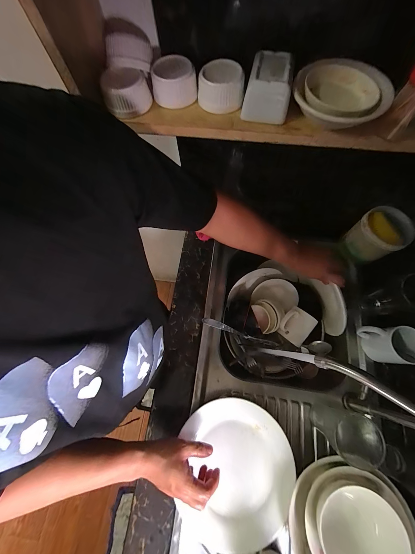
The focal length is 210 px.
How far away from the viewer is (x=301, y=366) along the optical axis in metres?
0.584

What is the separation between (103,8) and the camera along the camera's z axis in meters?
0.286

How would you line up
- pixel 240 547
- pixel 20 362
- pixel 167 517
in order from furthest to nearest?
pixel 167 517, pixel 240 547, pixel 20 362

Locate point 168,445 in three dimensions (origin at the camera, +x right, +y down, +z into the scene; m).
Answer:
(-0.070, 0.300, 0.370)

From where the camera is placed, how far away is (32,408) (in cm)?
21.9

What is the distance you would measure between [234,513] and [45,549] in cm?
126.1

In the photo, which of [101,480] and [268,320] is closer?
[101,480]

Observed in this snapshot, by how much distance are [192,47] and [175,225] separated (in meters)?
0.258

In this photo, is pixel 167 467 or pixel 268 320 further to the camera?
pixel 268 320

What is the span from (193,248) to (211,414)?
1.387 feet

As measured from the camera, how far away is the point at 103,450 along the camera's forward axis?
0.349 m

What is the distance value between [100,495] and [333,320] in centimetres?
137.4

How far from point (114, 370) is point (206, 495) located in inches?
10.28

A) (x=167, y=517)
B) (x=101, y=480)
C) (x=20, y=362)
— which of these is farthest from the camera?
(x=167, y=517)

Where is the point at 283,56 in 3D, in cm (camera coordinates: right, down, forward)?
(10.1, -29.4, 27.7)

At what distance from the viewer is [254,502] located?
40.0 centimetres

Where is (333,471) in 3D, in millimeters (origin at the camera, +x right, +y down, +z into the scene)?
(241, 373, 399)

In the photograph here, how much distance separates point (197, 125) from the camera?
0.997 feet

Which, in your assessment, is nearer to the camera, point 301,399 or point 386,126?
point 386,126

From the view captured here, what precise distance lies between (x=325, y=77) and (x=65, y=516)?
5.914ft

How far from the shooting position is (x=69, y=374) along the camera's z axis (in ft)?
0.818

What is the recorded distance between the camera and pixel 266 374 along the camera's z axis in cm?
59.1

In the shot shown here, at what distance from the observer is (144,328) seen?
368 mm
